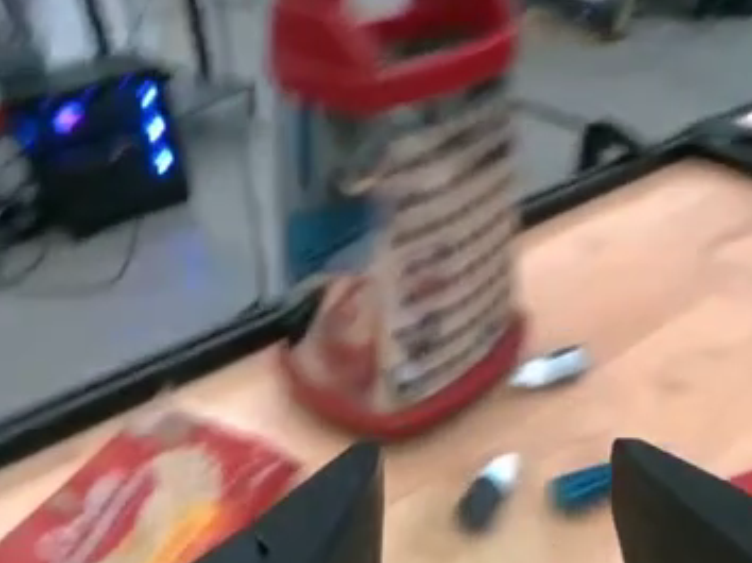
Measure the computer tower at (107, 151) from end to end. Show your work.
Real span ≈ 49.3 cm
Opposite edges: (34, 179), (177, 125)
Span in the image = √((177 − 34)² + (179 − 125)²) = 153 px
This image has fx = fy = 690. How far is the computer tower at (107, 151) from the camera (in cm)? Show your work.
Distance from the camera = focal length × real span ÷ span in the image = 690 × 49.3 ÷ 153 = 222.3 cm
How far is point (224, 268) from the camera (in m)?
2.10
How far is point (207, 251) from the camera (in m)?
2.19
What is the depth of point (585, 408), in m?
0.42
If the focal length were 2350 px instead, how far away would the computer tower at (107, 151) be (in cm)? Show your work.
Distance from the camera = focal length × real span ÷ span in the image = 2350 × 49.3 ÷ 153 = 757.2 cm
